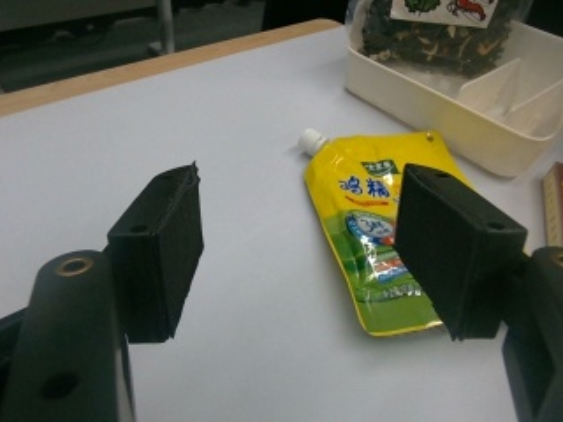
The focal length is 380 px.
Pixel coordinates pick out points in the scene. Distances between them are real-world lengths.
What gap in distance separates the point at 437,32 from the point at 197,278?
13.65 inches

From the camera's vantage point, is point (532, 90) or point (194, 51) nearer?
point (532, 90)

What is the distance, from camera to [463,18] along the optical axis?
0.384 meters

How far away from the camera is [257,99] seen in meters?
0.413

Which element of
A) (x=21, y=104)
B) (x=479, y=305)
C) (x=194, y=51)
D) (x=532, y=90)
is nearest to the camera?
(x=479, y=305)

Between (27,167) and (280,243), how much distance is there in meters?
0.209

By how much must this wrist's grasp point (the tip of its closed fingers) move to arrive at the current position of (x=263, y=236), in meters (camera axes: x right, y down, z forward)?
(-0.017, 0.023, 0.170)

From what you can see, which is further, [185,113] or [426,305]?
[185,113]

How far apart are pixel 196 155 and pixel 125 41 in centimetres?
197.0

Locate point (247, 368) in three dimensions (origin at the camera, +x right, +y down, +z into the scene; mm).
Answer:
(-19, 86, 209)

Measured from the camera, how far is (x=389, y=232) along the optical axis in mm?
265

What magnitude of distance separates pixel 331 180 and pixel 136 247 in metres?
0.250

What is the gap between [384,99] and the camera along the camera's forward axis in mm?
407

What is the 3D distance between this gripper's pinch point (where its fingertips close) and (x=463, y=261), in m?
0.047

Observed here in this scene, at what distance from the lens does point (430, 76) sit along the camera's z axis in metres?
0.432

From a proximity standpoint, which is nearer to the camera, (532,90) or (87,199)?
(87,199)

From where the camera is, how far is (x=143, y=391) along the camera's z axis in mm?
193

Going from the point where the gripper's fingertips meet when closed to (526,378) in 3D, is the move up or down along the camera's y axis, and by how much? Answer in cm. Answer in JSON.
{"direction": "down", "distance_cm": 3.3}

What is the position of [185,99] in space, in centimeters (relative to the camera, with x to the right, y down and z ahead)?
(-10.0, -11.6, 39.5)

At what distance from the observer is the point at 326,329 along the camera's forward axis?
231mm

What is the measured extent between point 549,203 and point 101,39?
7.144ft

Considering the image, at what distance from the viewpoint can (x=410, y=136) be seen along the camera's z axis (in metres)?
0.378

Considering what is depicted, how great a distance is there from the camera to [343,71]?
1.600ft

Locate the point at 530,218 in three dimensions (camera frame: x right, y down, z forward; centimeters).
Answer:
(21.4, 0.7, 32.9)

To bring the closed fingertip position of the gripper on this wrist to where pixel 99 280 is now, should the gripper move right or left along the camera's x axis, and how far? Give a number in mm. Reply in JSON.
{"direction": "left", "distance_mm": 36}

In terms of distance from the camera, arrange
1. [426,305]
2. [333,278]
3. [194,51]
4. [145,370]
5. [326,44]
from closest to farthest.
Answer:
[145,370]
[426,305]
[333,278]
[194,51]
[326,44]
